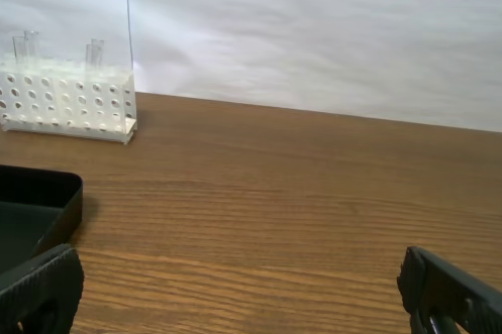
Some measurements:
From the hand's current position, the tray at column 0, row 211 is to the left.
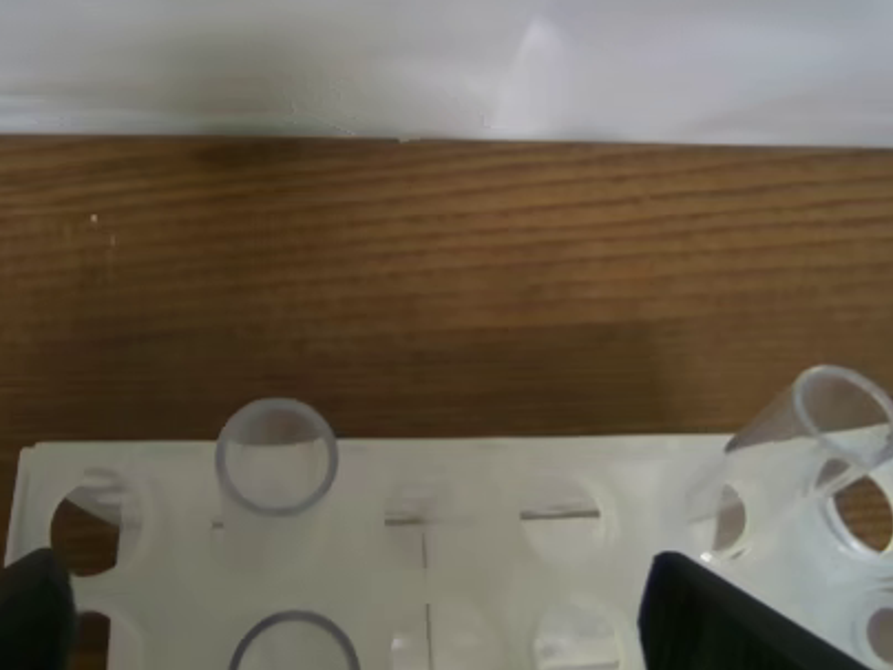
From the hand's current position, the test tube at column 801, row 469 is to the right.
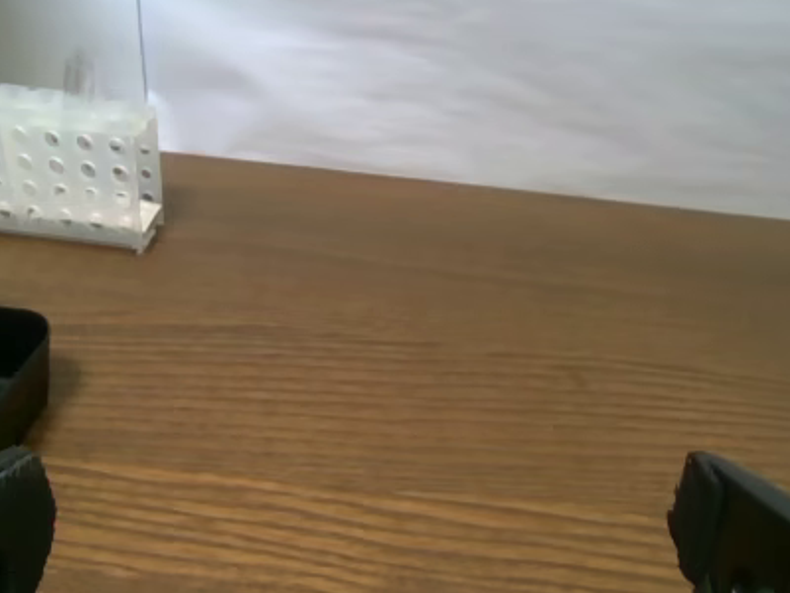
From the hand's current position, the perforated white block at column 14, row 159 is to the left.
